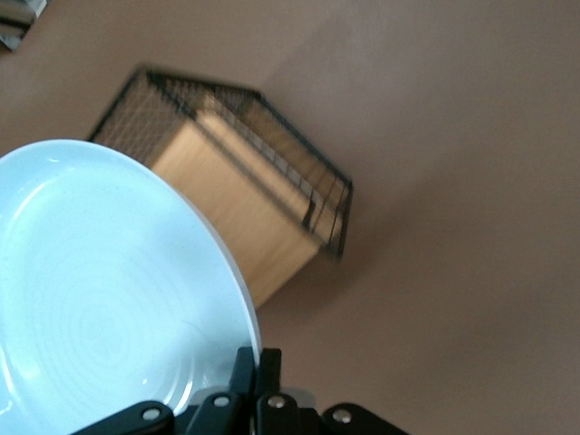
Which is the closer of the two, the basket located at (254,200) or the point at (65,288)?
The point at (65,288).
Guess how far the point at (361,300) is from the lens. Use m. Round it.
About 0.50m.
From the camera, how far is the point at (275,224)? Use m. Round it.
About 0.32m.
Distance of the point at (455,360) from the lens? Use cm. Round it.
About 49cm.
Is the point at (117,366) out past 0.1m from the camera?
Yes.
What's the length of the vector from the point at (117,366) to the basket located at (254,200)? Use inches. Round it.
About 6in.
